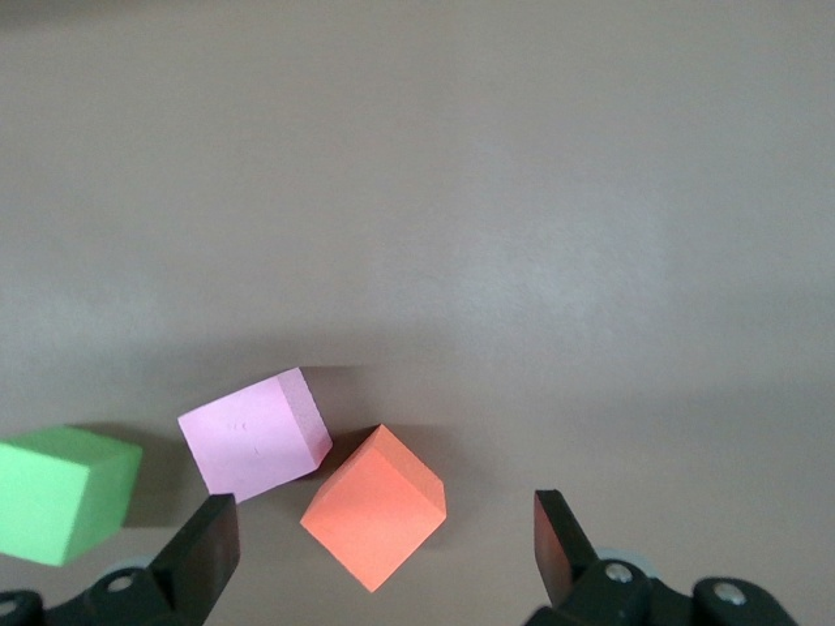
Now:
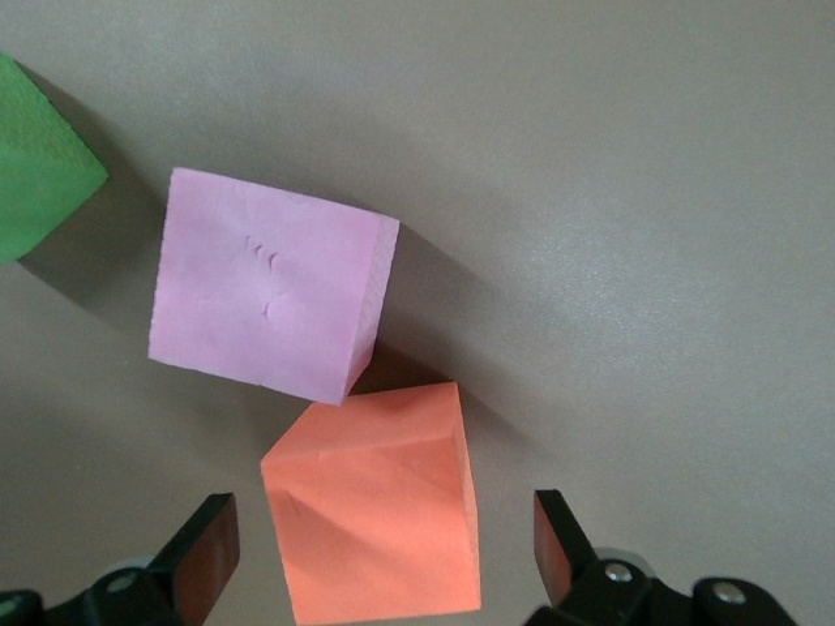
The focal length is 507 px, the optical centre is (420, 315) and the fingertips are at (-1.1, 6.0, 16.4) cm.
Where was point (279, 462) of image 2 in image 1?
[308, 514]
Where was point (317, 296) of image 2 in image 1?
[274, 427]
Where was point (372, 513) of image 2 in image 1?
[365, 507]
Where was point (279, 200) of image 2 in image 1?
[229, 400]
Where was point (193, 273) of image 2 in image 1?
[214, 457]
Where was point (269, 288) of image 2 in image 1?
[251, 439]
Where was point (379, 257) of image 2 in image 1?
[291, 392]
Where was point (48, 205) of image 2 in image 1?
[123, 483]
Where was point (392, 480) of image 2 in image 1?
[363, 485]
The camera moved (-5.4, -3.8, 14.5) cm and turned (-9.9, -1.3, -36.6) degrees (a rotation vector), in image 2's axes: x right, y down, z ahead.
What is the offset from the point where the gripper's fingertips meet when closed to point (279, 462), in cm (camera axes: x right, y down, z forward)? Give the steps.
In image 1: (308, 514)
Lens distortion: small
With the camera's turn undone = (308, 514) rotated by (9.9, 1.3, 36.6) degrees = (257, 327)
Shift in y = 327 - 462 = -135 px
Pixels from centre = 327 - 315 = 12 px
Depth = (focal length · move down - pixels from centre · move ahead) / shift = (507 · (-3.8) - 12 · 14.5) / (-135) = (-1926.6 - 174) / (-135) = -2100.6 / (-135) = 15.6 cm
Right of the camera = (x - centre x) · depth / focal length = (279 - 420) · 15.6 / 507 = -4.3 cm
Down from the camera = (y - centre y) · depth / focal length = (462 - 315) · 15.6 / 507 = 4.5 cm
Offset = (right, down, depth) - fingertips = (-4.3, 4.5, 15.6) - (-1.1, 6.0, 16.4) = (-3.2, -1.5, -0.8) cm
Is that point where the fingertips would close? maybe
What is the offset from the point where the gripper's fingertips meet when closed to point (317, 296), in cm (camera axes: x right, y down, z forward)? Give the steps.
In image 1: (274, 427)
Lens distortion: small
With the camera's turn undone = (274, 427) rotated by (9.9, 1.3, 36.6) degrees = (276, 240)
Shift in y = 240 - 296 = -56 px
Pixels from centre = 240 - 315 = -75 px
Depth = (focal length · move down - pixels from centre · move ahead) / shift = (507 · (-3.8) - (-75) · 14.5) / (-56) = (-1926.6 - (-1087.5)) / (-56) = -839.1 / (-56) = 15.0 cm
Right of the camera = (x - centre x) · depth / focal length = (317 - 420) · 15.0 / 507 = -3.0 cm
Down from the camera = (y - centre y) · depth / focal length = (296 - 315) · 15.0 / 507 = -0.6 cm
Offset = (right, down, depth) - fingertips = (-3.0, -0.6, 15.0) - (-1.1, 6.0, 16.4) = (-1.9, -6.6, -1.4) cm
Is that point where the fingertips would close? no
